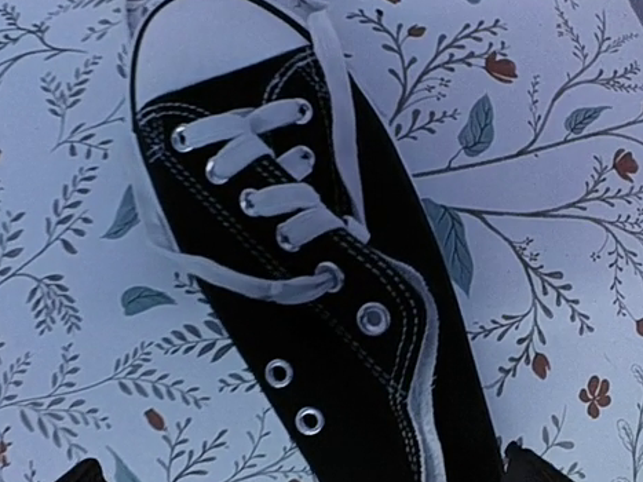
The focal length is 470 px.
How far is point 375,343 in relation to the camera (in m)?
0.130

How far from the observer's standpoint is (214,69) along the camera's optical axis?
6.09 inches

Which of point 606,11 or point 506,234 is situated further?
point 606,11

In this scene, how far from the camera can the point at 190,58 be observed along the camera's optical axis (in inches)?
6.13

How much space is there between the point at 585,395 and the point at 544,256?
0.061 meters

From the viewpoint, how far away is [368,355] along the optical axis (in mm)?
130

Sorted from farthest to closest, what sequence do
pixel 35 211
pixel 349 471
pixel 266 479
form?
1. pixel 35 211
2. pixel 266 479
3. pixel 349 471

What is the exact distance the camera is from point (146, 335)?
174mm

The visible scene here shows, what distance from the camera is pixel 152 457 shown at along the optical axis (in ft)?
0.537

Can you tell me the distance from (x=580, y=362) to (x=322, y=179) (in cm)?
12.9

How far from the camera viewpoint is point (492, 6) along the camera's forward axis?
0.204 m

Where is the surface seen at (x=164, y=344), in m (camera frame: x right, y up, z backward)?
(-0.061, -0.041, -0.173)

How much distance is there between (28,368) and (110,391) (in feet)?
0.140

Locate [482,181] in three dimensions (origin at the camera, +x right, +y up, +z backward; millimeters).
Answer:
(67, 25, -185)

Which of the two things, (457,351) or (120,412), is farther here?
(120,412)

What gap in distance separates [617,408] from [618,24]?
19.7 centimetres

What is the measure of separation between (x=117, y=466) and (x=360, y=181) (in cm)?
14.6

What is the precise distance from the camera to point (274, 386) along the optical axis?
13.8cm

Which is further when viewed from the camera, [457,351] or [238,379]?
[238,379]

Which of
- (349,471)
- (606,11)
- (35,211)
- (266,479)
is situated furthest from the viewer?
(606,11)

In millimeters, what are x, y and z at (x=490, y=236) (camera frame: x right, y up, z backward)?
(68, 2, -181)

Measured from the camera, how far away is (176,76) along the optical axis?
15.5 cm
